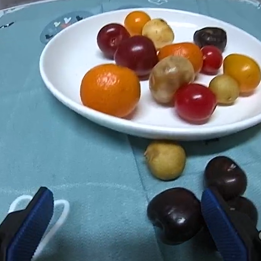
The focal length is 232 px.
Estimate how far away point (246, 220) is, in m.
0.080
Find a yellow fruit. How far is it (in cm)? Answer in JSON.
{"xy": [166, 160], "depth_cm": 14.3}
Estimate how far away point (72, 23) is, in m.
0.344
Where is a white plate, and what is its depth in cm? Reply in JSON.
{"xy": [66, 73], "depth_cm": 22.3}
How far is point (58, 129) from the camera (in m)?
0.185
